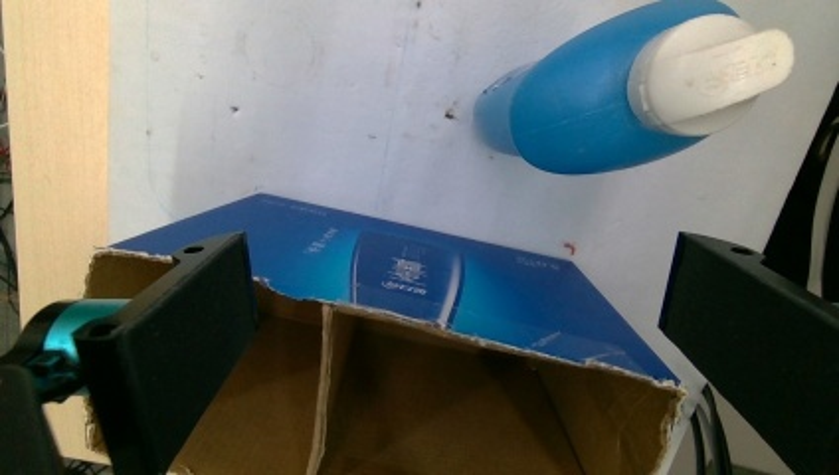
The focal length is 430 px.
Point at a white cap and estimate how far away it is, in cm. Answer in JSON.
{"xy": [709, 64], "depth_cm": 11.3}
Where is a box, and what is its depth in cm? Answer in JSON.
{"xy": [446, 359], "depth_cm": 33.1}
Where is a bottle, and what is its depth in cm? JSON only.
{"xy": [659, 76], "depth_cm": 12.0}
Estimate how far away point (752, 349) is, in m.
0.075
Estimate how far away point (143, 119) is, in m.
0.312
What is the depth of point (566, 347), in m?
0.181
